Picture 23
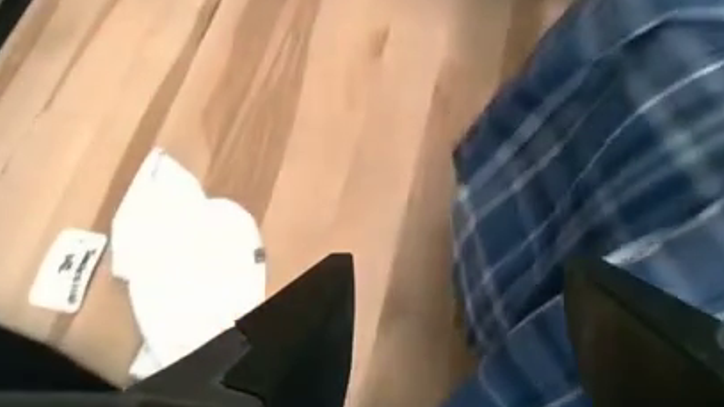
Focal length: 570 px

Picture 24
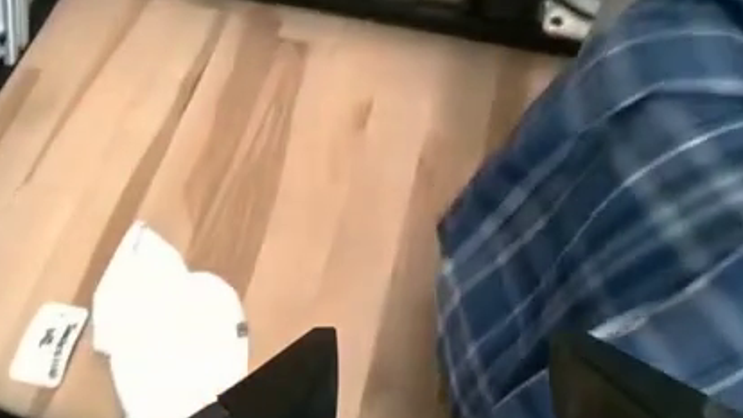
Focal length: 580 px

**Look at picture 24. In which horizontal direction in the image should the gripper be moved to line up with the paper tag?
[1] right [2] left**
[2]

